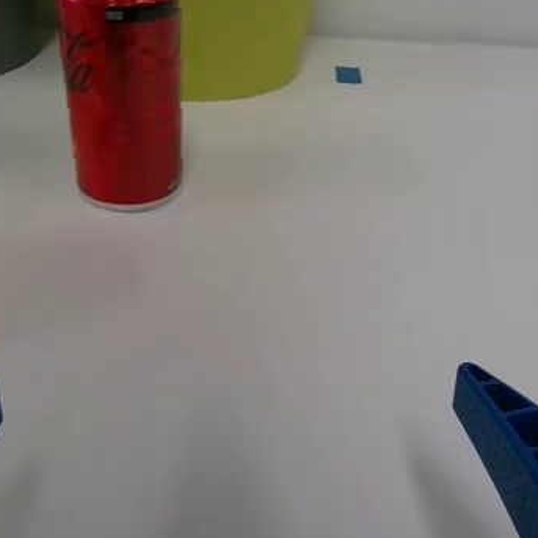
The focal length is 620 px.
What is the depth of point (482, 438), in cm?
12.9
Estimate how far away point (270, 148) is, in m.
0.357
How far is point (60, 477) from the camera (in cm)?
17.2
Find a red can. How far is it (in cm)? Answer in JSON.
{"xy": [119, 39], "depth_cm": 24.7}
